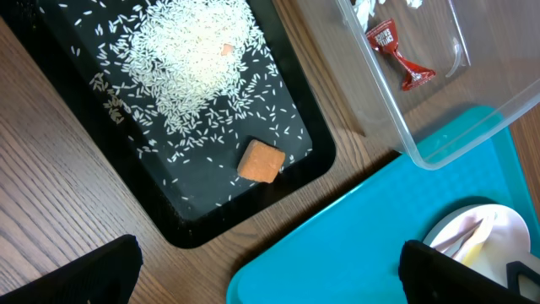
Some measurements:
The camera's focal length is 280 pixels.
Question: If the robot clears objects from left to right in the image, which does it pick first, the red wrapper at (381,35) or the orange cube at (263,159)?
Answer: the orange cube

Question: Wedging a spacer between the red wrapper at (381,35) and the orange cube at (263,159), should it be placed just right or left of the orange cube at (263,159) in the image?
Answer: right

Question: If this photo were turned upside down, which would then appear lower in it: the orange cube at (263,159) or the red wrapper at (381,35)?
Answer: the red wrapper

